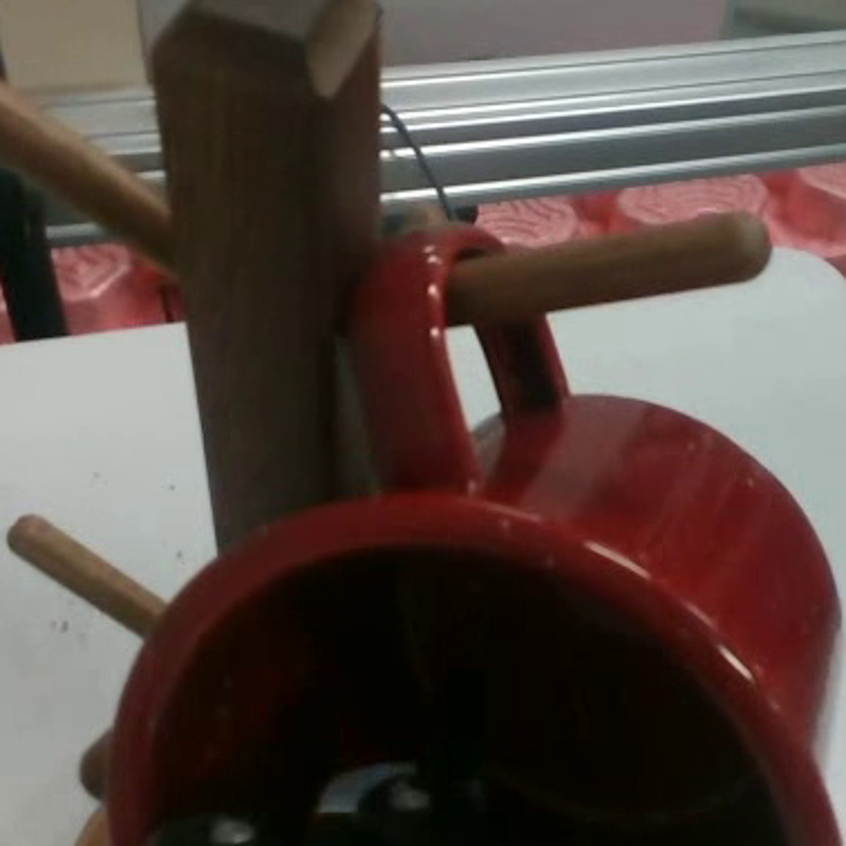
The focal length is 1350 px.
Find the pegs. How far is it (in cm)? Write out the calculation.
Pixel: (612, 271)
Edges: (449, 294), (769, 243)
Size in the image = √((769 − 449)² + (294 − 243)²) = 324 px
Physical size ≈ 4.5 cm
Distance from the camera = focal length × physical size / size in the image = 1350 × 4.5 / 324 = 18.8 cm
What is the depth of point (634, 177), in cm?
78.5
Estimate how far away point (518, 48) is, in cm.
98.0
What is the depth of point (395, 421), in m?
0.180
